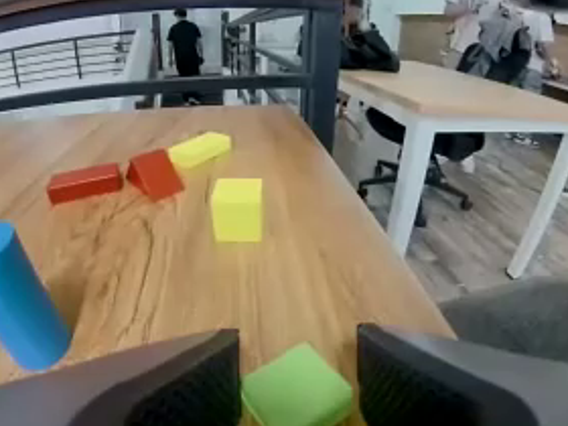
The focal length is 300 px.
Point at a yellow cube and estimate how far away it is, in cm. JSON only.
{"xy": [234, 209], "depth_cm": 17.9}
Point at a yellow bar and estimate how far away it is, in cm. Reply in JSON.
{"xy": [195, 149], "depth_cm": 29.0}
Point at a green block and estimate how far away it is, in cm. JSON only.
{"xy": [295, 396], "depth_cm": 9.2}
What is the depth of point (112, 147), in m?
0.317
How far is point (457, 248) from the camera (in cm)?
138.2
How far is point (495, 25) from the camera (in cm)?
137.9
